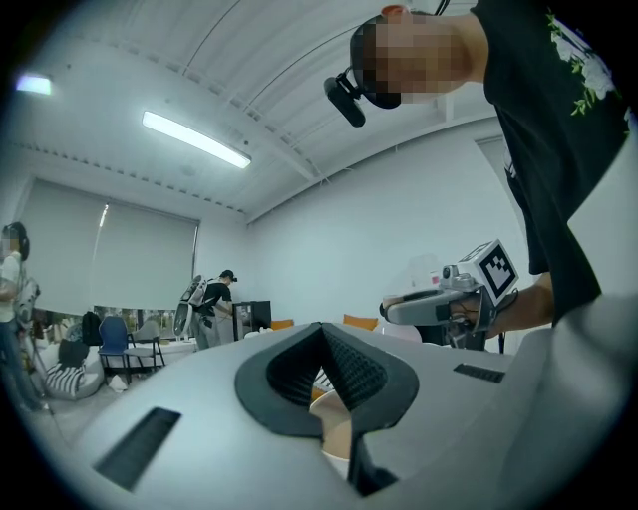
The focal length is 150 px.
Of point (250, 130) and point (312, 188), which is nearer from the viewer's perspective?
point (250, 130)

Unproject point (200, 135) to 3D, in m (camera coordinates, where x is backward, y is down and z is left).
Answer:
(-1.005, -1.150, 1.140)

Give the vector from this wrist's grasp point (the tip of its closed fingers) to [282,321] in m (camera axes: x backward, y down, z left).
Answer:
(-2.242, 1.067, 0.607)

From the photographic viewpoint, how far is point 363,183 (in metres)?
1.949

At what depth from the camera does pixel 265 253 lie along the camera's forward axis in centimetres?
298.0

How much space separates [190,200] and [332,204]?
270.3cm

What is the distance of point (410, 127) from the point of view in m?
1.407

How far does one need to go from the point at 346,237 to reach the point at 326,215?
501 mm

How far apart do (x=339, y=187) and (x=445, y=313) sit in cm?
230.3

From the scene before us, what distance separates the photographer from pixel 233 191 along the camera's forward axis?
2.494 meters

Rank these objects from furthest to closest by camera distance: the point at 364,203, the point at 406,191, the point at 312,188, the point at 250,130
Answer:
the point at 312,188 > the point at 364,203 > the point at 406,191 > the point at 250,130

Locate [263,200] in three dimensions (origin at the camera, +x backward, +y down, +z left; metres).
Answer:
(-2.919, -1.110, 1.135)

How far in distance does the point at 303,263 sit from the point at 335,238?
0.656 m

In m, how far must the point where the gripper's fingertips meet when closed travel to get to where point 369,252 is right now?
1.785

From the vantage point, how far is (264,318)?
2.485 meters

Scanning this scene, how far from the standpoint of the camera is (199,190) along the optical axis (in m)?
2.238

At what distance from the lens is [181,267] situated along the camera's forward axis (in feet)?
7.401

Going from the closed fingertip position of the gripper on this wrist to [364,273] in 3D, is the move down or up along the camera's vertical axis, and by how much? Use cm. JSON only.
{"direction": "down", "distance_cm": 18.2}

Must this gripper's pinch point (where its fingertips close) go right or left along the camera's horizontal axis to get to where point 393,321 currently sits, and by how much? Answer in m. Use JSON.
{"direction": "right", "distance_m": 0.091}

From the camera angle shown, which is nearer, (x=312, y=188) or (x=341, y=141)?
(x=341, y=141)

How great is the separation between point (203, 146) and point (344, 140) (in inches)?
67.44

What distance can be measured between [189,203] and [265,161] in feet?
5.847

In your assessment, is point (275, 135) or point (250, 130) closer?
point (250, 130)

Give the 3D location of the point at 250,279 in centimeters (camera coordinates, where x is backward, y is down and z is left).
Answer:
(-319.5, 56.9, 152.5)

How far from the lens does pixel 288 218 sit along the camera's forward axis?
2724mm

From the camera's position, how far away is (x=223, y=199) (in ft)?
8.717

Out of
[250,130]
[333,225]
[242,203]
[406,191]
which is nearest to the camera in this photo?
[250,130]
